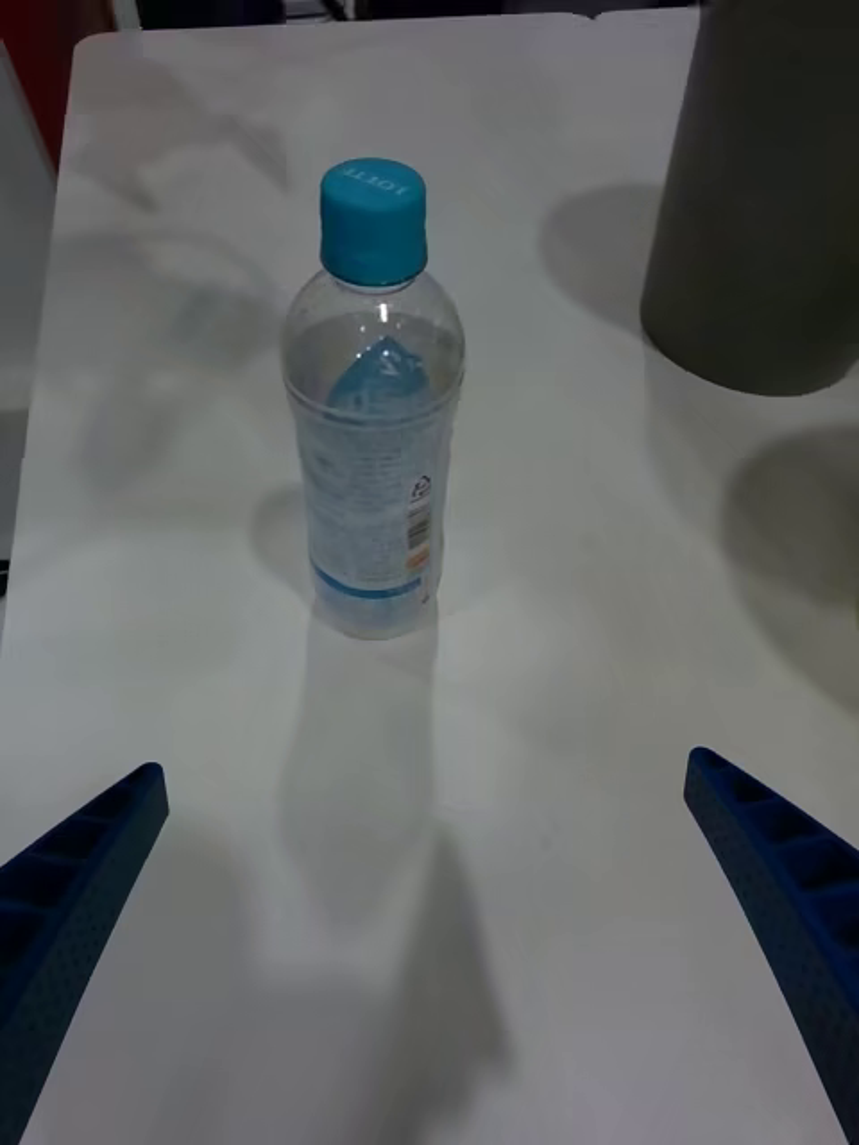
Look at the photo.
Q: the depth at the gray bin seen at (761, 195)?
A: roughly 14.8 inches
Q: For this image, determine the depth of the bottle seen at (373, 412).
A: roughly 9.1 inches
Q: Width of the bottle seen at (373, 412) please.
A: roughly 2.3 inches
